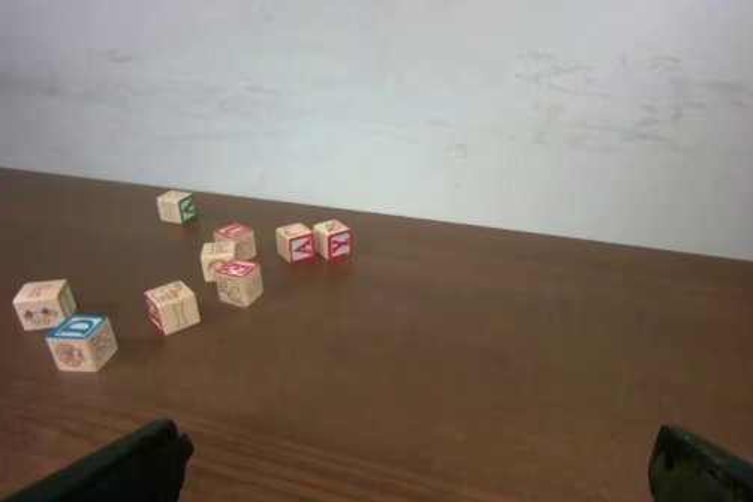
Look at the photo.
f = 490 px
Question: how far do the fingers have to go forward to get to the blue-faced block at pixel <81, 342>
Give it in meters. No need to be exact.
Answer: 0.22

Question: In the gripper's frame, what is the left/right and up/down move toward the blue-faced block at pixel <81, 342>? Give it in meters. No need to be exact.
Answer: left: 0.24 and down: 0.12

